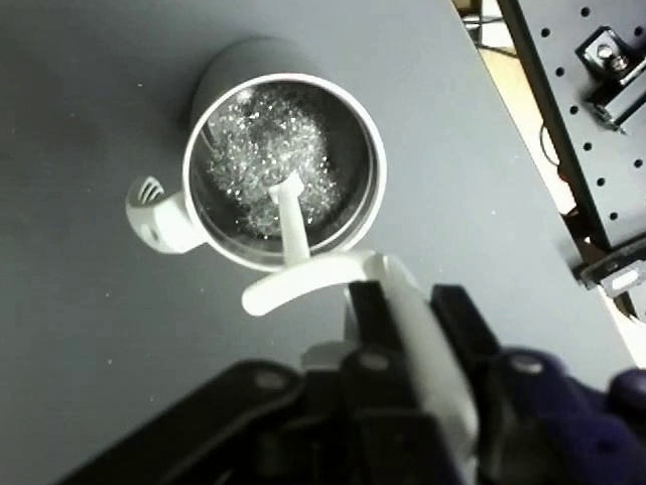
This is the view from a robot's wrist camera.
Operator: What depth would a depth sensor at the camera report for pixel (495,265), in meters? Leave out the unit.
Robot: 0.581
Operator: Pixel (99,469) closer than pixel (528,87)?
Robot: yes
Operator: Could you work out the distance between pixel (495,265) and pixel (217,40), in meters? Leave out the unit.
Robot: 0.269
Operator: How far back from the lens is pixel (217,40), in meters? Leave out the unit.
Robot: 0.507
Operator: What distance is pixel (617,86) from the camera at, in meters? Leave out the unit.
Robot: 0.528
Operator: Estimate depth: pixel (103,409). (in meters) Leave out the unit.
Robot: 0.584
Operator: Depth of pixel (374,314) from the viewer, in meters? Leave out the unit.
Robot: 0.153
